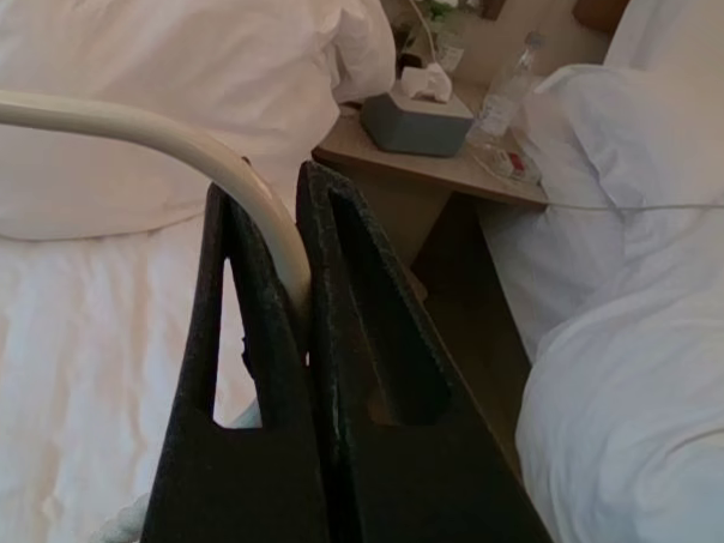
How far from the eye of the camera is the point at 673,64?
1.562 m

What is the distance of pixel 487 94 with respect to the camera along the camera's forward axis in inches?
62.51

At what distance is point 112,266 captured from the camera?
793mm

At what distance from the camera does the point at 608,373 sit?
3.324ft

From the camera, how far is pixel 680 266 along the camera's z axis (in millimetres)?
1084

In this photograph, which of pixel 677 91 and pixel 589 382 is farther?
pixel 677 91

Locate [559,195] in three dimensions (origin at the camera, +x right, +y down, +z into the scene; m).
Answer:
(0.334, -0.135, 1.416)

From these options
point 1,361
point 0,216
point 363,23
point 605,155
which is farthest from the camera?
point 605,155

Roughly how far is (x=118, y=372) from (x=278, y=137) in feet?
1.213

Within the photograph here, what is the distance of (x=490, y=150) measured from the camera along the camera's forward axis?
4.935 feet

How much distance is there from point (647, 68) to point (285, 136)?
0.884 metres

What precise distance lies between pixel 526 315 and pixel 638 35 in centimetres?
61.4

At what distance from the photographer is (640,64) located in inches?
61.84

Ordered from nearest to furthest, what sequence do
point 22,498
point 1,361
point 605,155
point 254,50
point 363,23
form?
point 22,498 < point 1,361 < point 254,50 < point 363,23 < point 605,155

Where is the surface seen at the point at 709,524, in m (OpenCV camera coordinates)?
(0.344, 0.253, 0.871)

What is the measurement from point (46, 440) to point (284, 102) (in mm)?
488

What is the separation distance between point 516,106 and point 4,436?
3.964 feet

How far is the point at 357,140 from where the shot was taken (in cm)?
138.1

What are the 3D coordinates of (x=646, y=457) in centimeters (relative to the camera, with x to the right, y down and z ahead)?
(30.3, 20.0, 92.4)

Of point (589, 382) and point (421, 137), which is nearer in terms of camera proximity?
point (589, 382)

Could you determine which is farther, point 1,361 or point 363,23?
point 363,23

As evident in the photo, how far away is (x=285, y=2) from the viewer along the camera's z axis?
866 millimetres

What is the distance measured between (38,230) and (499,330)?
117.5 cm
